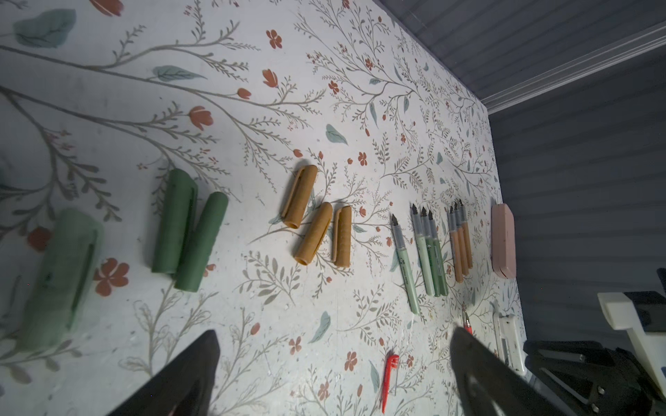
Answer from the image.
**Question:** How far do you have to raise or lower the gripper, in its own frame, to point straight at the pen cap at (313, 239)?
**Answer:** down by 0.9 inches

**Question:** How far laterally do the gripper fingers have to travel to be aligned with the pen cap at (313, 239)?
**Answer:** left by 0.6 inches

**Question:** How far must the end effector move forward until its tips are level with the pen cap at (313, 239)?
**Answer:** 4.1 inches

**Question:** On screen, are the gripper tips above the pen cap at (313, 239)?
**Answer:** no

